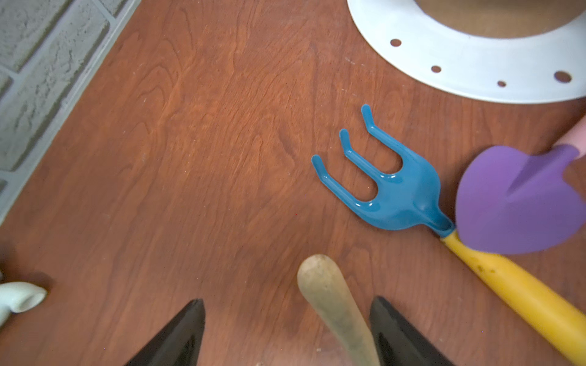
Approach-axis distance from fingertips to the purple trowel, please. 2.5 inches in the pointing direction.
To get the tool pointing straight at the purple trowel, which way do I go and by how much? Move 6.6 inches right and 0.3 inches up to align with the purple trowel.
